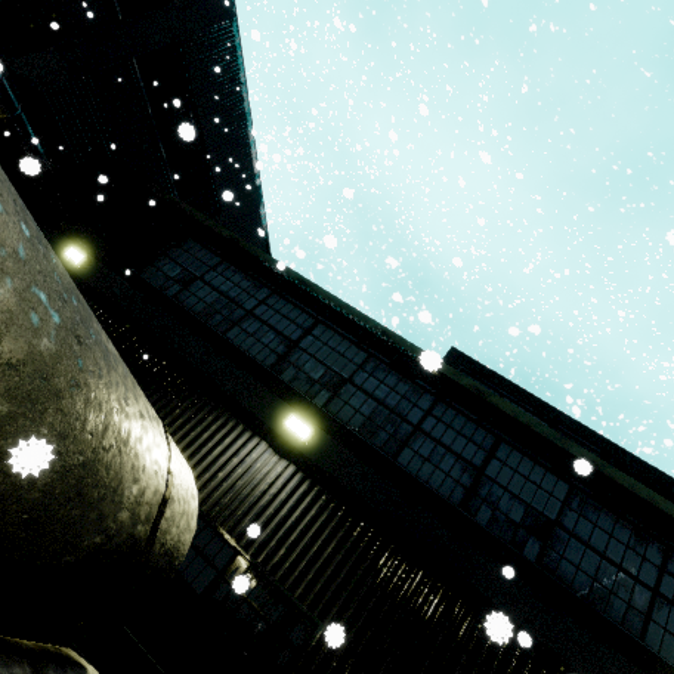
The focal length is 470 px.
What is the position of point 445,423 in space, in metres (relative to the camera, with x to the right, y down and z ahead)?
(1.85, 1.43, 7.97)

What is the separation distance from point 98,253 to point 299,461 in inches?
247

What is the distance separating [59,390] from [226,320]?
6.57 metres

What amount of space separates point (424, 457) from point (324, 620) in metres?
2.64

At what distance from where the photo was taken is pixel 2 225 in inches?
87.1

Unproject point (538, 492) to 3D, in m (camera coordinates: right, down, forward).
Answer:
(3.13, 2.38, 7.30)

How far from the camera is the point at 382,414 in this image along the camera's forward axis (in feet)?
26.5

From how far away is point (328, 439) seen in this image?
25.2ft

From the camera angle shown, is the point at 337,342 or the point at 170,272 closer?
the point at 337,342

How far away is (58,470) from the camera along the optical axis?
114 inches

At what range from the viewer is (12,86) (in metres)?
12.1

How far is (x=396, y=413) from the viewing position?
26.5ft

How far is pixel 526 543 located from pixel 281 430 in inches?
157

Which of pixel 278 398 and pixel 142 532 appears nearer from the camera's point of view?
pixel 142 532

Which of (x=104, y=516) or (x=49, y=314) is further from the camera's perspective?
(x=104, y=516)

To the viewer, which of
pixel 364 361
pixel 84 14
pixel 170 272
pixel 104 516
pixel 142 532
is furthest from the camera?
pixel 84 14

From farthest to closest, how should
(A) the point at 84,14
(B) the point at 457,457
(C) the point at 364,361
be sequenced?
(A) the point at 84,14
(C) the point at 364,361
(B) the point at 457,457

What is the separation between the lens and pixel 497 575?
6.54 metres

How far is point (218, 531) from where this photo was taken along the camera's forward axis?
7053mm

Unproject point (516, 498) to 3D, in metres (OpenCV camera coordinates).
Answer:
(2.76, 2.45, 7.25)

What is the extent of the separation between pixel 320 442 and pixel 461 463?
2.27m

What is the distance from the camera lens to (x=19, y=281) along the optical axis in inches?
91.8

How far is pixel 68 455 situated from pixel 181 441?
4.92 meters
